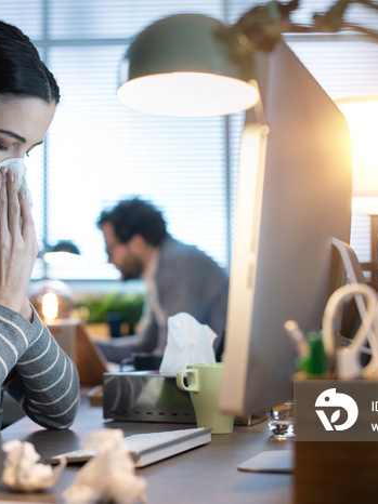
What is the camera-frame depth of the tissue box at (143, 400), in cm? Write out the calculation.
Opposite edges: (102, 395), (190, 398)
True size across the view ~ 15.3 cm
Apparent size = sqrt((190 - 102)**2 + (398 - 395)**2) = 88 px
Focal length ~ 660 px
Depth = focal length * true size / apparent size = 660 * 15.3 / 88 = 114.8 cm
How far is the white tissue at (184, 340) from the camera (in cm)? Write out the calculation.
Opposite edges: (176, 313), (176, 374)
True size across the view ~ 11.0 cm
Apparent size = 374 - 313 = 61 px
Depth = focal length * true size / apparent size = 660 * 11.0 / 61 = 119.0 cm
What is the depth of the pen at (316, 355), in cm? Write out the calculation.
Opposite edges: (316, 331), (317, 375)
True size across the view ~ 3.6 cm
Apparent size = sqrt((317 - 316)**2 + (375 - 331)**2) = 44 px
Depth = focal length * true size / apparent size = 660 * 3.6 / 44 = 54.0 cm
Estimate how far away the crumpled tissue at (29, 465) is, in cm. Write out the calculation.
Opposite edges: (3, 465), (66, 465)
True size across the view ~ 6.4 cm
Apparent size = 66 - 3 = 63 px
Depth = focal length * true size / apparent size = 660 * 6.4 / 63 = 67.0 cm
